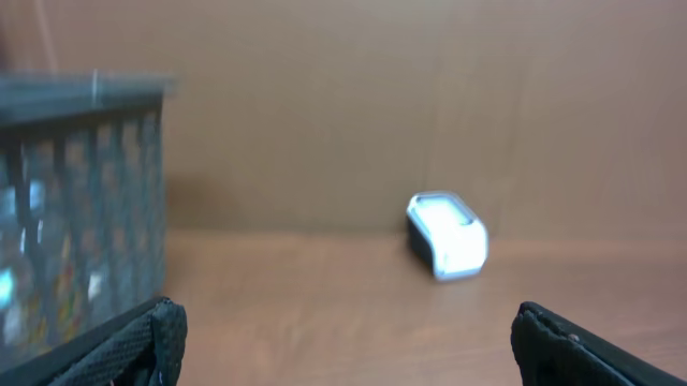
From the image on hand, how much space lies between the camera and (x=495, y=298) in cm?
48.6

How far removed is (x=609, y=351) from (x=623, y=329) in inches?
19.21

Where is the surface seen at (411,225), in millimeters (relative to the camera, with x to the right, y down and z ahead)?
(112, 54, 583)

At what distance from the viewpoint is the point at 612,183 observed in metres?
0.646

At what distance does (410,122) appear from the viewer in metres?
0.603

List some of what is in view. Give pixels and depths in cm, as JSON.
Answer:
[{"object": "basket", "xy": [75, 216], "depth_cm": 25.6}]

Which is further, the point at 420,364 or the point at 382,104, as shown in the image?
the point at 382,104

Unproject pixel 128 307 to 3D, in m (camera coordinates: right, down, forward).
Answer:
(-0.218, 0.115, 0.349)

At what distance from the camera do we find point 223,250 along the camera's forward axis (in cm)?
60.2

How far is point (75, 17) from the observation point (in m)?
0.547

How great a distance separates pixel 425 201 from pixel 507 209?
0.602ft

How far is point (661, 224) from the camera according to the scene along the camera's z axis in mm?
677

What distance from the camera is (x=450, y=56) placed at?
567mm

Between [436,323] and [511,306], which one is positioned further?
[511,306]

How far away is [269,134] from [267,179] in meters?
0.083

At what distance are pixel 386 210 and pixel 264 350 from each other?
1.146ft

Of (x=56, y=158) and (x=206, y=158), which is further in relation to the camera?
(x=206, y=158)

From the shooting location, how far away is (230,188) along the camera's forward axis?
64.2cm
